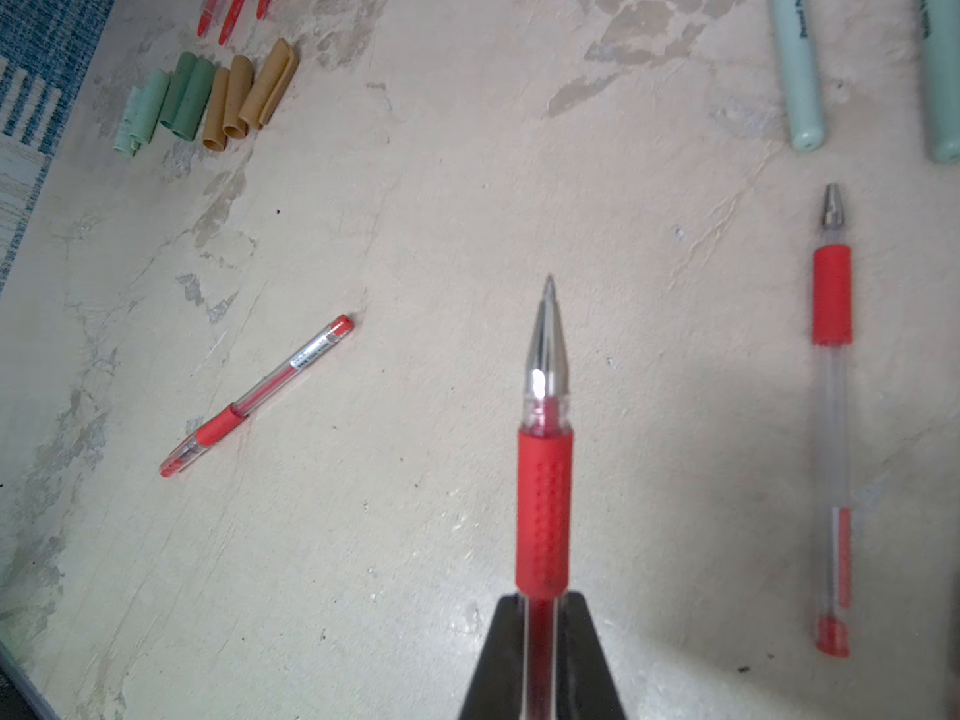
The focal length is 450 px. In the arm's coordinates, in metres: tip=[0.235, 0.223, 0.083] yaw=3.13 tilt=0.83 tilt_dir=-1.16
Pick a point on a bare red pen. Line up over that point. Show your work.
Bare red pen: at (544, 475)
Going straight down, the gripper lands at: (616, 579)
Gap right in the picture ≈ 0.012 m (as if seen from straight overhead; perspective puts the point's pixel left of the landing spot)
Gap up in the picture ≈ 0.028 m
Picture right, in the arm's axes = (cos(yaw), sin(yaw)) = (cos(3.13), sin(3.13)) = (-1.000, 0.012)
Picture up, in the arm's axes = (-sin(yaw), cos(yaw)) = (-0.012, -1.000)
Move = gap right × picture right + gap up × picture up = 0.012 × (-1.000, 0.012) + 0.028 × (-0.012, -1.000) = (-0.012, -0.028) m
Goal = tip + move = (0.235, 0.223) + (-0.012, -0.028) = (0.223, 0.195) m
Length of the move = √((-0.012)² + (-0.028)²) = 0.030 m
Lined up already (within 0.02 m)? 0.030 ≥ 0.02, so no
